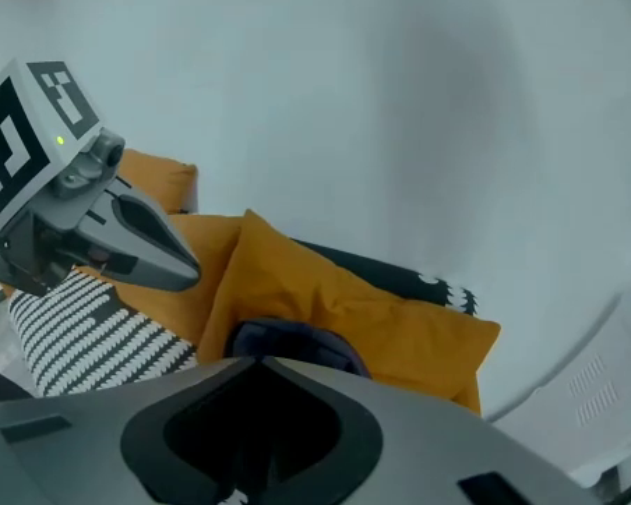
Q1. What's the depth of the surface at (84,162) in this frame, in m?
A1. 0.073

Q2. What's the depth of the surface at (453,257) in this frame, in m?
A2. 0.424

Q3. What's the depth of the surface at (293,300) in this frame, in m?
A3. 0.330

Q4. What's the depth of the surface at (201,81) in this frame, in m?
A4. 0.378

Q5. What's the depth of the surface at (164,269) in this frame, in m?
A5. 0.124

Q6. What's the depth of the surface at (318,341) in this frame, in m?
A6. 0.205

